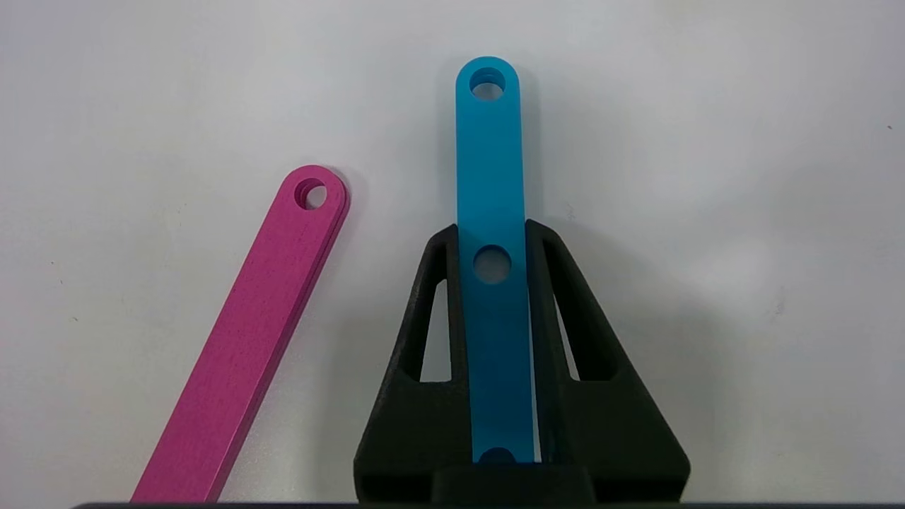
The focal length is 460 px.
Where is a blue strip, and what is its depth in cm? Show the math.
Position in the image: (492, 232)
Endpoints: (483, 57), (503, 447)
Apparent size = √((503 - 483)² + (447 - 57)²) = 391 px
True size ≈ 10.4 cm
Depth = focal length × true size / apparent size = 460 × 10.4 / 391 = 12.2 cm
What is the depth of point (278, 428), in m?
0.121
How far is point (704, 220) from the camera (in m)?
0.126
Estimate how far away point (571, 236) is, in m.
0.127
